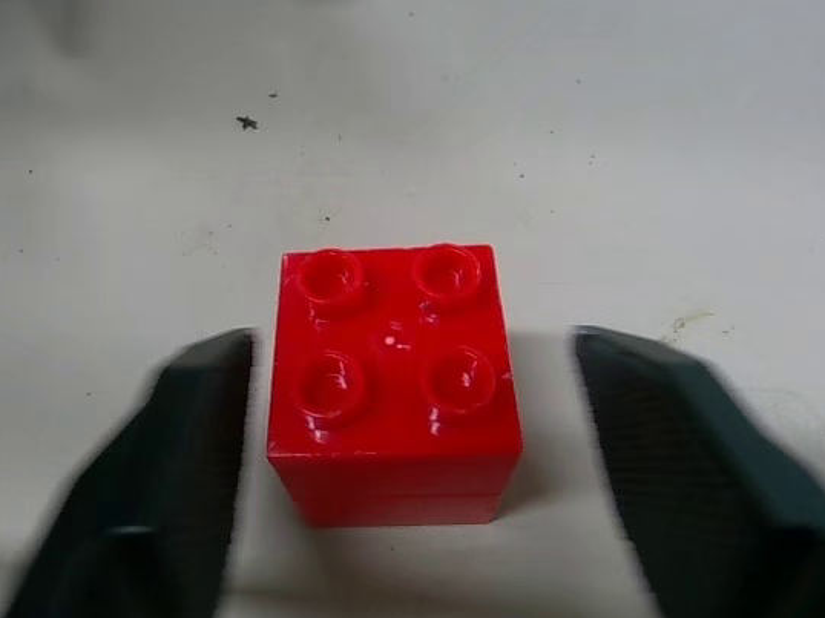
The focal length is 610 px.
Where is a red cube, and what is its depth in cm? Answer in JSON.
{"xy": [394, 419], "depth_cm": 8.3}
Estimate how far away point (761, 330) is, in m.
0.122
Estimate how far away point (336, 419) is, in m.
0.082
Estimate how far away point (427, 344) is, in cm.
8.8
